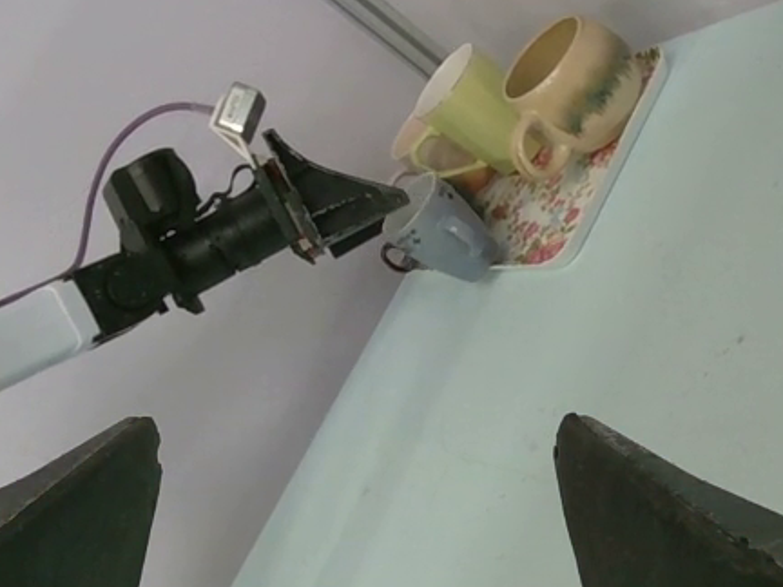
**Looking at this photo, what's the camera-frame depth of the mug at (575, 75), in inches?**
The distance from the camera to the mug at (575, 75) comes out to 23.3 in.

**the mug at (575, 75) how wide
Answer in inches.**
Edge to edge, the mug at (575, 75) spans 4.1 in.

